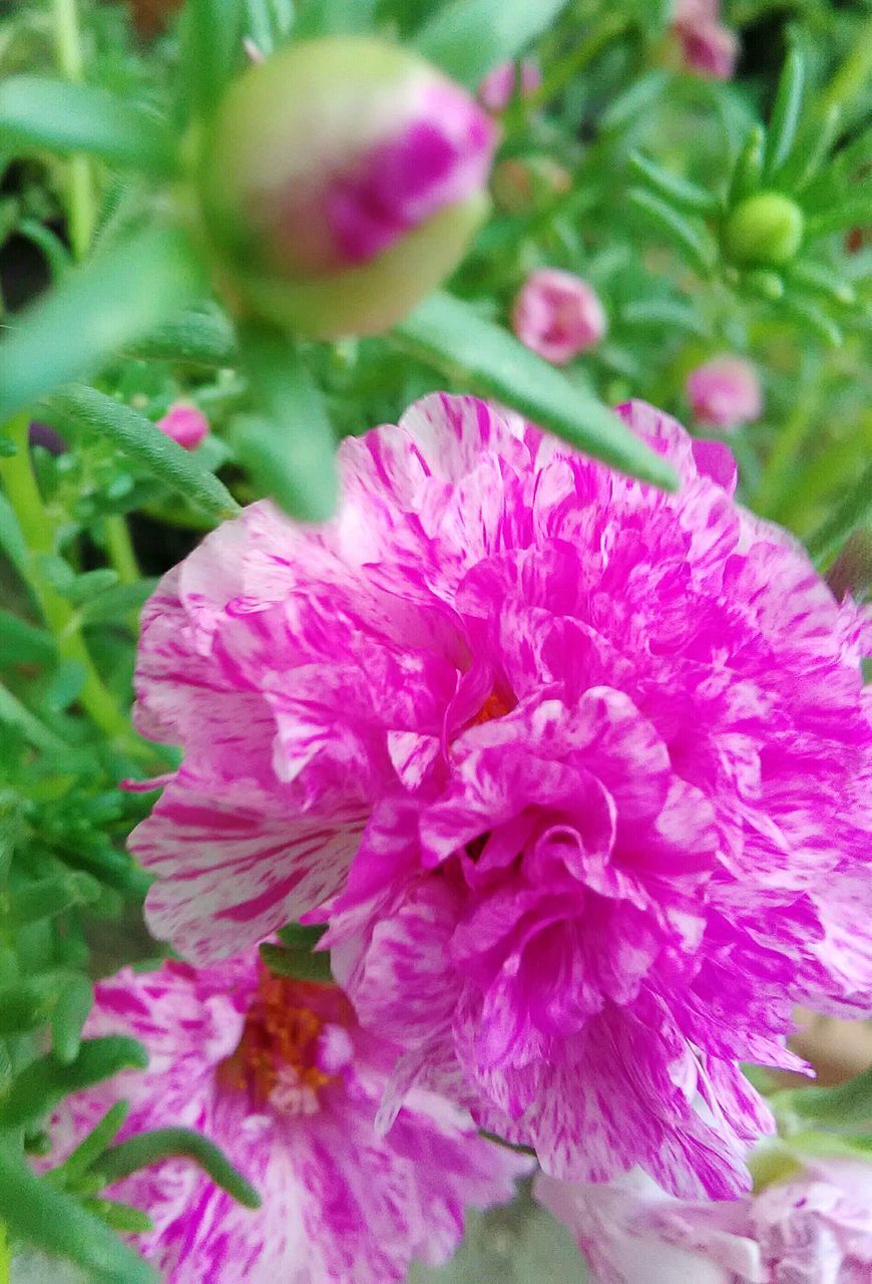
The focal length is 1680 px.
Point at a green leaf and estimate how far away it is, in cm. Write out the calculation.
Location: (523, 383)
Endpoints: (413, 313), (675, 480)
Size in the image = sqrt((675 - 413)^2 + (480 - 313)^2) = 311 px
Physical size ≈ 1.3 cm
Depth = focal length * physical size / size in the image = 1680 * 1.3 / 311 = 7.0 cm
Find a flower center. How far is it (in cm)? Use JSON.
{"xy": [281, 1048], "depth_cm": 10.6}
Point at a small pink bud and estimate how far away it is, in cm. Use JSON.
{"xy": [558, 315], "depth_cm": 17.1}
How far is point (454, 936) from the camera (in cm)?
8.0
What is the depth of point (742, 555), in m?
0.085
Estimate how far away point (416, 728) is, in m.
0.082
